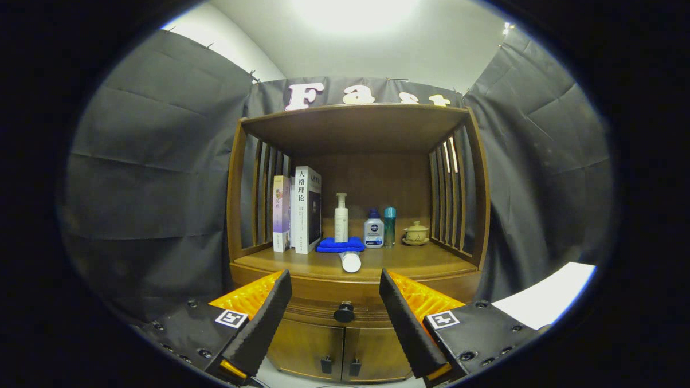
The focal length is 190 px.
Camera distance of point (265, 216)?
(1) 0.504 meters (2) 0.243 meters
(1)
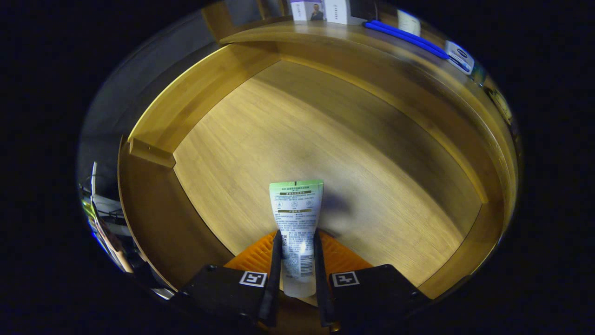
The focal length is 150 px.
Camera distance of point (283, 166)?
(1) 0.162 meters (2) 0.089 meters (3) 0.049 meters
(1)
